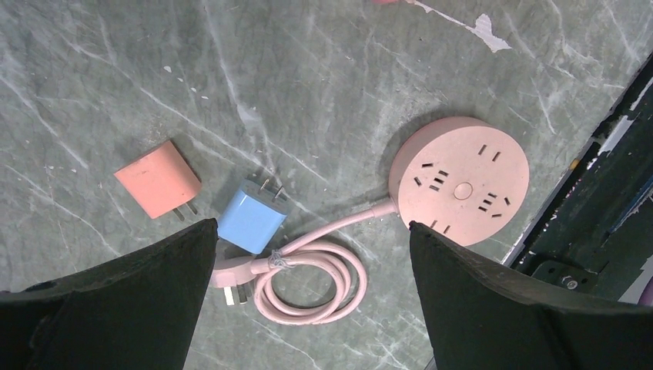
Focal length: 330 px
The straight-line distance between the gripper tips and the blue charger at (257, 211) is 107 mm.
